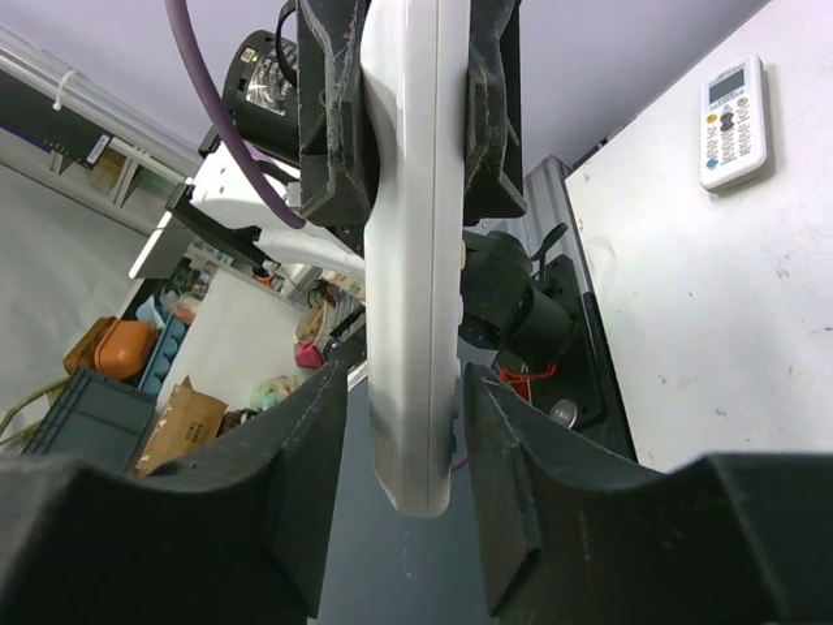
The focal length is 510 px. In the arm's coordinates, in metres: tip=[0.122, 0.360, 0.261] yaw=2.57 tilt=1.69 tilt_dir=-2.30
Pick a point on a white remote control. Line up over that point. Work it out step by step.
White remote control: pixel (733, 130)
Spot straight below the gripper: (823, 604)
Gap right in the image ≈ 0.135 m, after correcting for the viewing angle (in raw pixels, the point is left of the landing spot)
Gap up in the image ≈ 0.304 m
Image right, in the arm's axes = (cos(yaw), sin(yaw)) = (cos(2.57), sin(2.57)) = (-0.841, 0.541)
Image up, in the arm's axes = (-sin(yaw), cos(yaw)) = (-0.541, -0.841)
Move = gap right * image right + gap up * image up = 0.135 * (-0.841, 0.541) + 0.304 * (-0.541, -0.841) = (-0.278, -0.183) m
Target = tip + move = (0.122, 0.360) + (-0.278, -0.183) = (-0.156, 0.177) m
Length of the move = sqrt((-0.278)^2 + (-0.183)^2) = 0.333 m
Already lined up (within 0.02 m)? 0.333 >= 0.02, so no
